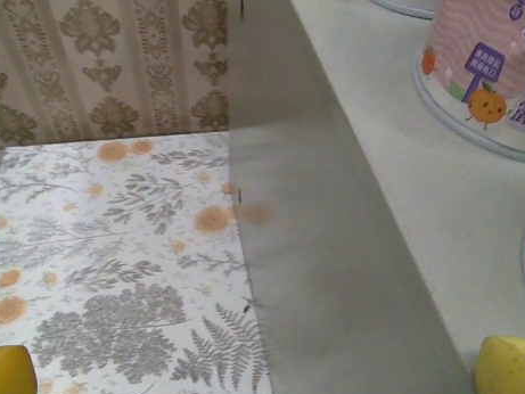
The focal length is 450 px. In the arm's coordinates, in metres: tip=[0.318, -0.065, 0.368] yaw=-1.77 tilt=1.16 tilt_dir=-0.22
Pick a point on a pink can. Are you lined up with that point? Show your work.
Pink can: at (522, 52)
Spot straight below the gripper: below the image
Error right in the image ≈ 0.072 m
Error up in the image ≈ 0.070 m
Image right, in the arm's axes = (cos(yaw), sin(yaw)) = (cos(-1.77), sin(-1.77)) = (-0.198, -0.980)
Image up, in the arm's axes = (-sin(yaw), cos(yaw)) = (0.980, -0.198)
Move = error right * image right + error up * image up = 0.072 * (-0.198, -0.980) + 0.070 * (0.980, -0.198) = (0.054, -0.084) m
Goal = tip + move = (0.318, -0.065) + (0.054, -0.084) = (0.372, -0.149) m
Length of the move = sqrt(0.054^2 + (-0.084)^2) = 0.100 m
Lined up (within 0.02 m)? 0.100 >= 0.02, so no
